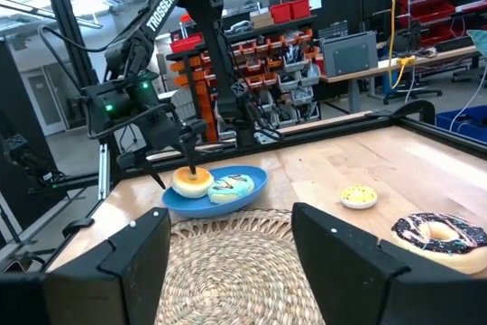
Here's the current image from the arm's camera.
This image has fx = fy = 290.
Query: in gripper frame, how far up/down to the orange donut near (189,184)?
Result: In the gripper frame, the vertical correction needed to align with the orange donut near (189,184) is 16.6 cm down.
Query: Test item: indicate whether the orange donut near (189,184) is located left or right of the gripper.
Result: Confirmed: left.
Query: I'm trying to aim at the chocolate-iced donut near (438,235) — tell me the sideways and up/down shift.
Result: The offset is 23.4 cm right and 11.7 cm down.
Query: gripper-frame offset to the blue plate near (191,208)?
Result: The hand-frame displacement from the fingertips to the blue plate near (191,208) is 3.5 cm left, 19.2 cm down and 35.9 cm forward.
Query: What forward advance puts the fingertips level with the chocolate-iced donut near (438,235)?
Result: Close to 16.2 cm.
